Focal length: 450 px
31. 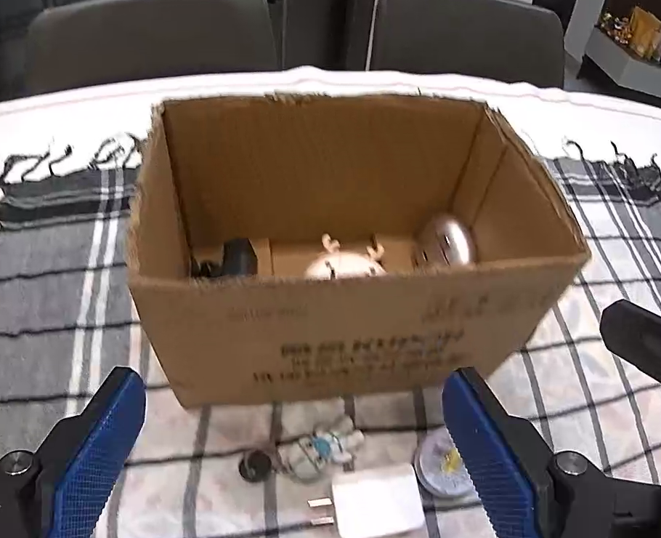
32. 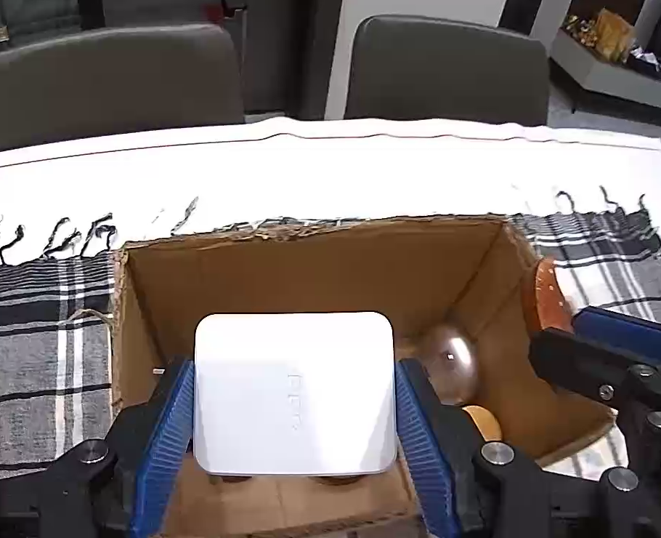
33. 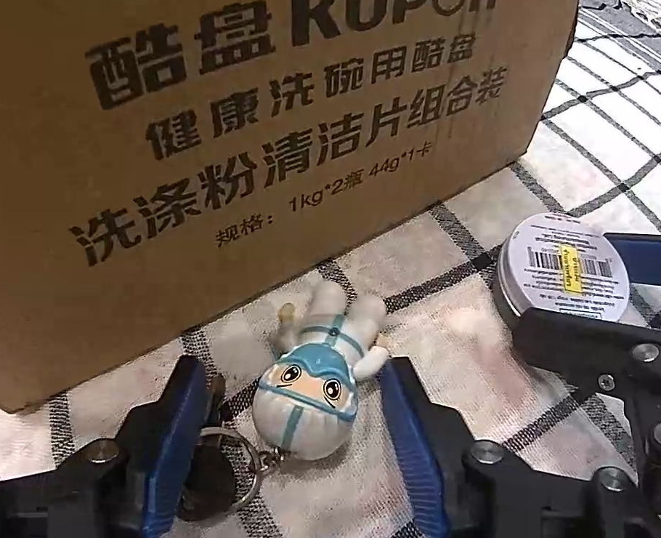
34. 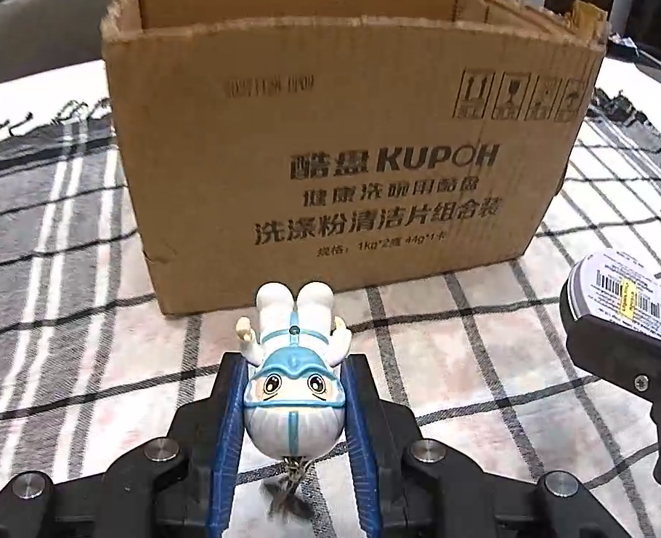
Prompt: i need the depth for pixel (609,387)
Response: Roughly 22.1 centimeters.

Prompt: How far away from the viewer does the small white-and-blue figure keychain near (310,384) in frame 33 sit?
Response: I'd say 10.4 centimeters.

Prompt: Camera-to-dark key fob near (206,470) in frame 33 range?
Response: 10.8 centimeters or so.

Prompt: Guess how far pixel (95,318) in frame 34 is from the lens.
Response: 22.4 centimeters, roughly.

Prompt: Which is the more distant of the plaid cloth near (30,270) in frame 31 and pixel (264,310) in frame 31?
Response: That's the plaid cloth near (30,270) in frame 31.

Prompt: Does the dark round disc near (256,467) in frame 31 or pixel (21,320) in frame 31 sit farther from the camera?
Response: My answer is pixel (21,320) in frame 31.

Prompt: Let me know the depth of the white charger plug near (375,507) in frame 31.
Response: About 24.6 centimeters from the camera.

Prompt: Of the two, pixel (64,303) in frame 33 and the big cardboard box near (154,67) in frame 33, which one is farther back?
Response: It would be pixel (64,303) in frame 33.

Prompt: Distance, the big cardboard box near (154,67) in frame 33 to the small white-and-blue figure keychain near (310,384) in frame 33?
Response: I'd say 7.7 centimeters.

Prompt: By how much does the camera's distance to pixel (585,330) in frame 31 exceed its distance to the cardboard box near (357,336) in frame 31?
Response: Looks like 14.0 centimeters.

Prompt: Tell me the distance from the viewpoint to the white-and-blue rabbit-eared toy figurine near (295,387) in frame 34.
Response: 10.2 centimeters.

